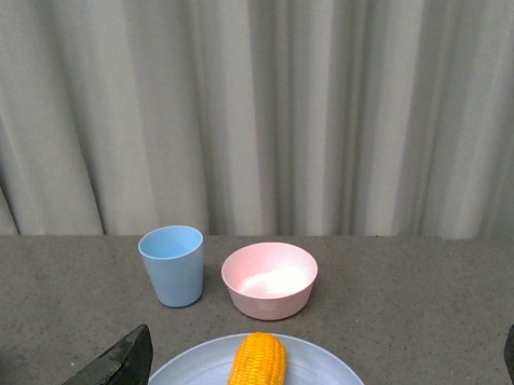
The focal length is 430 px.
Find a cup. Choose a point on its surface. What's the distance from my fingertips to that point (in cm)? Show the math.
Where the fingertips would meet: pixel (319, 335), depth ~ 10.0 cm
Cup: pixel (183, 244), depth ~ 56.3 cm
Ahead = object depth - fingertip depth = 56.3 - 10.0 = 46.3 cm
Right of the fingertips ~ -14.2 cm
Down from the fingertips ~ -1.6 cm
Straight-line distance = sqrt(ahead**2 + right**2 + down**2) = sqrt(46.3**2 + (-14.2)**2 + (-1.6)**2) = 48.5 cm
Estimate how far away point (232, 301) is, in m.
0.559
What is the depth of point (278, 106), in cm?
64.3
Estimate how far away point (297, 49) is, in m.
0.596
